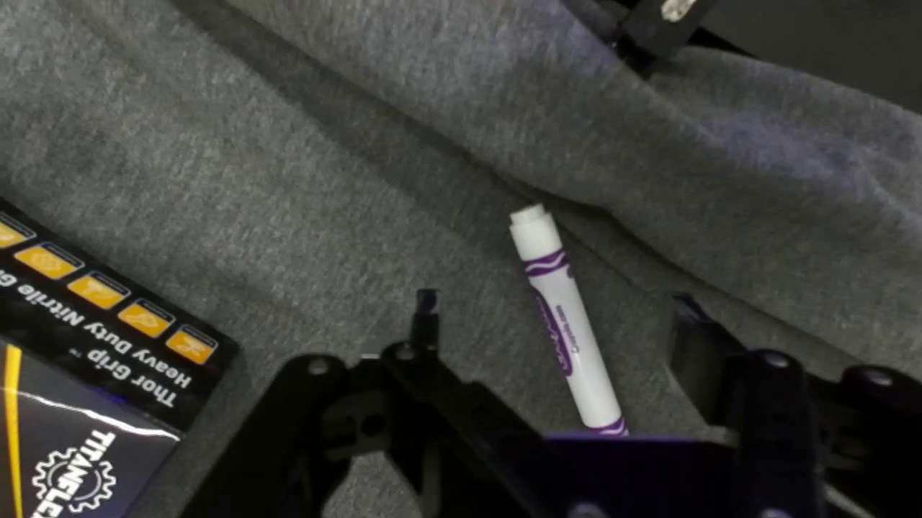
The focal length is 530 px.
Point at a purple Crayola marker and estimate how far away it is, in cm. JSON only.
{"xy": [567, 324], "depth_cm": 18.9}
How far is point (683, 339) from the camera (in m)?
0.15
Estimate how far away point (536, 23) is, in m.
0.15
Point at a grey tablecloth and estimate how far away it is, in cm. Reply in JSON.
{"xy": [302, 208], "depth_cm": 19.2}
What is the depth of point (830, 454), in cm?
11.5
